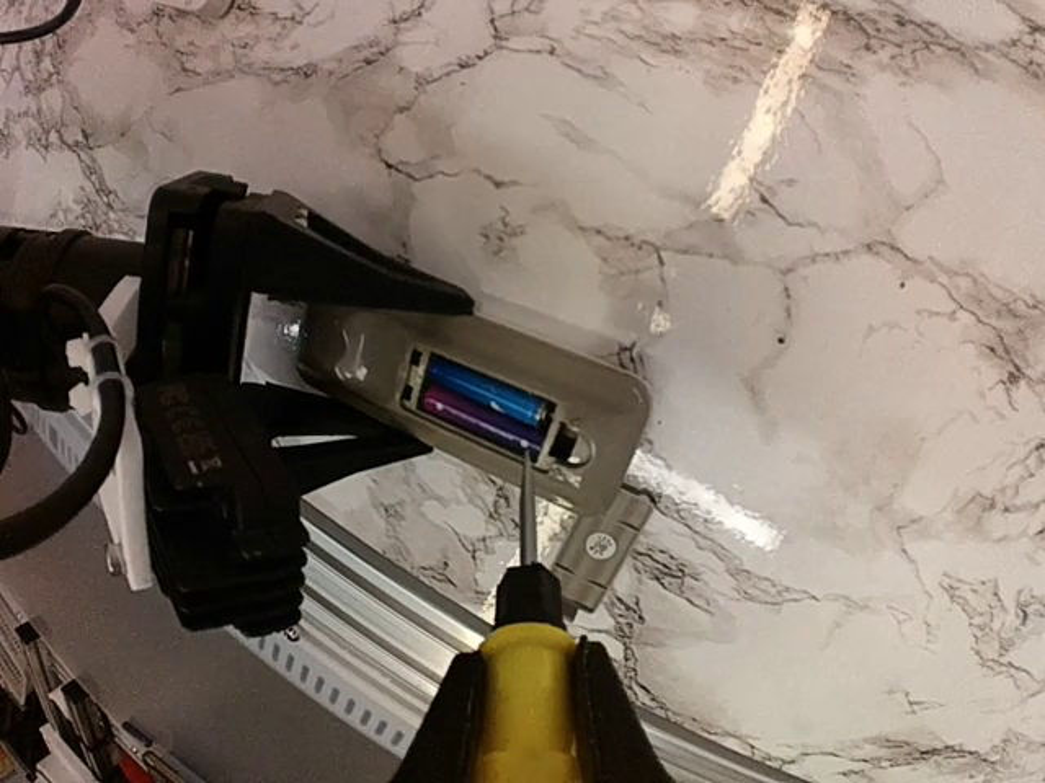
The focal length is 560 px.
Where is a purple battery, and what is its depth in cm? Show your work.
Position in the image: (441, 403)
Edges: (424, 396), (539, 447)
Size in the image = sqrt((539 - 424)^2 + (447 - 396)^2) = 126 px
Actual size ≈ 4.2 cm
Distance from the camera = focal length * actual size / size in the image = 560 * 4.2 / 126 = 18.7 cm
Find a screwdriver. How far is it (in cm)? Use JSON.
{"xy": [528, 651], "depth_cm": 8.6}
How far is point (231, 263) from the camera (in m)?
0.130
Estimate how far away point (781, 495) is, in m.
0.175
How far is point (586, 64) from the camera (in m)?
0.163
